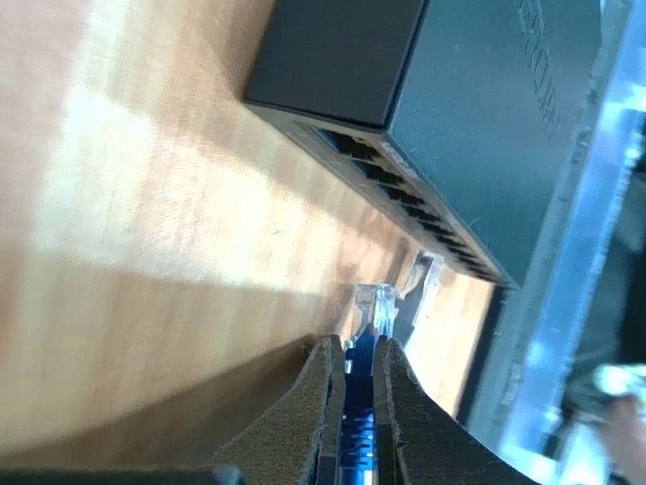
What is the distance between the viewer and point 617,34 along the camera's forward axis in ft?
1.342

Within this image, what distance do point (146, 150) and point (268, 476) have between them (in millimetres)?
45

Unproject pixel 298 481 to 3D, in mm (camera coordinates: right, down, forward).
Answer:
(-3, 27, 71)

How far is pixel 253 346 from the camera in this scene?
0.413ft

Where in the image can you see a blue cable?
(357,451)

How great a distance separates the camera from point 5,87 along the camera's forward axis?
69mm

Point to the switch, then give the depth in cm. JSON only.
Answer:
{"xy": [436, 48], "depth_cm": 10.0}

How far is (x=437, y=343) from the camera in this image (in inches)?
9.65

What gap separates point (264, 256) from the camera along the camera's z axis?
0.121 metres

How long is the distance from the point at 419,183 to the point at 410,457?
0.174 ft

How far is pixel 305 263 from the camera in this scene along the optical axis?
0.447 feet

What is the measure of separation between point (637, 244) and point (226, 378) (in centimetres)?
93.1

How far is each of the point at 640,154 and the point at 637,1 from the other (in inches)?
17.62

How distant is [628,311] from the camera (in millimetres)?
931

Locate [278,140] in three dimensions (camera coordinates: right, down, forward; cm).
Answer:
(-0.8, -1.8, 11.5)

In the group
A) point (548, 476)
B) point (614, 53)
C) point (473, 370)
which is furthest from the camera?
point (548, 476)

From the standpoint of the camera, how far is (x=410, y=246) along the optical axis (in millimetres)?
191

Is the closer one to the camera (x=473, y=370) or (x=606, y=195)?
(x=473, y=370)

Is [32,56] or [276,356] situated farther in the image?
[276,356]
